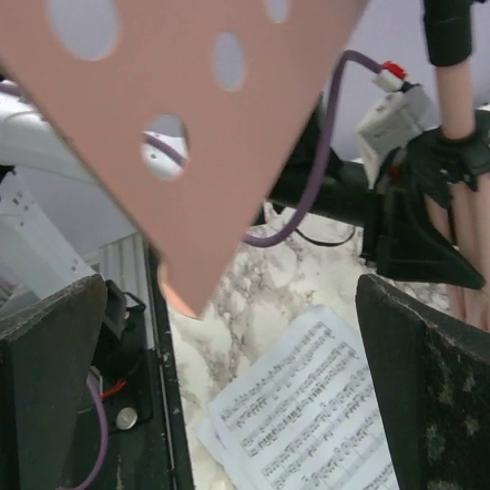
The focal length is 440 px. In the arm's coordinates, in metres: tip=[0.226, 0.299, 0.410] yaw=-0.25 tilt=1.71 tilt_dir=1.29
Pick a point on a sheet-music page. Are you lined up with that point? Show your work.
Sheet-music page: at (297, 420)
Going straight down, the gripper lands at: (228, 284)
Error right in the picture ≈ -0.044 m, after correcting for the viewing angle (in raw pixels, the point is right of the landing spot)
Error up in the picture ≈ 0.128 m, after correcting for the viewing angle (in raw pixels, the point is below the landing spot)
Picture right, in the arm's axes = (cos(yaw), sin(yaw)) = (cos(-0.25), sin(-0.25)) = (0.969, -0.247)
Picture up, in the arm's axes = (-sin(yaw), cos(yaw)) = (0.247, 0.969)
Move = error right · picture right + error up · picture up = -0.044 · (0.969, -0.247) + 0.128 · (0.247, 0.969) = (-0.011, 0.135) m
New position = tip + move = (0.226, 0.299) + (-0.011, 0.135) = (0.215, 0.434) m
Length of the move = √((-0.011)² + 0.135²) = 0.135 m
Lined up (within 0.02 m)? 0.135 ≥ 0.02, so no
